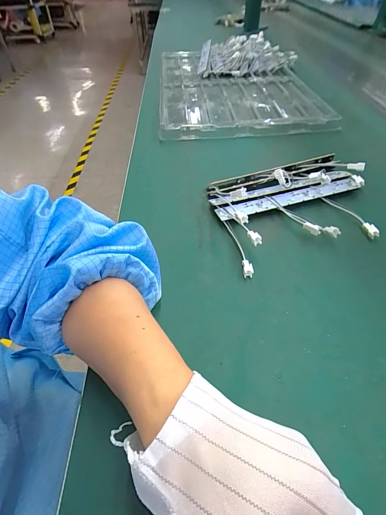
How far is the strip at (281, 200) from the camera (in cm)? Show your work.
Endpoints: (216, 215), (362, 181)
True span ≈ 18.9 cm
Span in pixels = √((362 − 216)² + (215 − 181)²) = 150 px
Focal length ≈ 280 px
Depth = focal length × true span ÷ span in pixels = 280 × 18.9 ÷ 150 = 35.3 cm
